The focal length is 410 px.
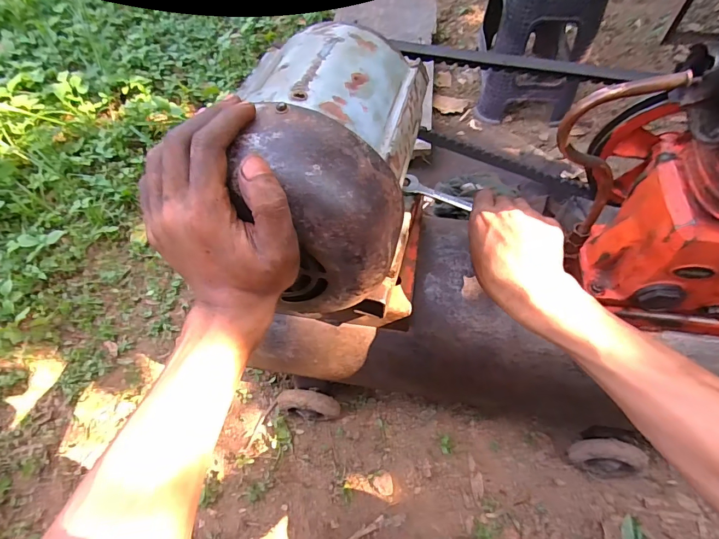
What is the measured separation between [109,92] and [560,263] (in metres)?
1.080

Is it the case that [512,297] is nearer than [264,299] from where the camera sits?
No

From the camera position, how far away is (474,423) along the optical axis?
655 mm

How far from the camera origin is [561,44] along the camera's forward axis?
1.091 m

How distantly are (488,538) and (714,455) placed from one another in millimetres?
409

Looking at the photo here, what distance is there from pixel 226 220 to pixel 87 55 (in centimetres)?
112.2

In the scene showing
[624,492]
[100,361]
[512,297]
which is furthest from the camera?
[100,361]

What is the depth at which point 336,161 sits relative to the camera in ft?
0.818

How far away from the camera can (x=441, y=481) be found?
611mm

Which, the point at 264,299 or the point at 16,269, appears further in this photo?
the point at 16,269

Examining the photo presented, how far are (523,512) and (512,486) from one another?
3.5 centimetres

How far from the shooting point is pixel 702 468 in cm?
25.5

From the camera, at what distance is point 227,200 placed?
0.759ft

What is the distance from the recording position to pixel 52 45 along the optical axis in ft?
3.394

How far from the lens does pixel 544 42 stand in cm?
111.6

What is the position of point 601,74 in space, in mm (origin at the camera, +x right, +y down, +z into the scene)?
(217, -176, 369)

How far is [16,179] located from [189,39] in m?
0.588

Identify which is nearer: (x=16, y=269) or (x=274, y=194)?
(x=274, y=194)

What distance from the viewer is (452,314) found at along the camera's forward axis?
1.468ft

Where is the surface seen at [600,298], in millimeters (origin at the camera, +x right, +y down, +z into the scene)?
(239, 29, 408)

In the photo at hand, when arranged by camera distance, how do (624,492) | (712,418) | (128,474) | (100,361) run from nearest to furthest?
(128,474)
(712,418)
(624,492)
(100,361)

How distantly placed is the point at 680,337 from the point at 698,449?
0.691ft

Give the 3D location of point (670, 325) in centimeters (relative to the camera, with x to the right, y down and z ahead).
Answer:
(31.7, 5.7, 41.9)
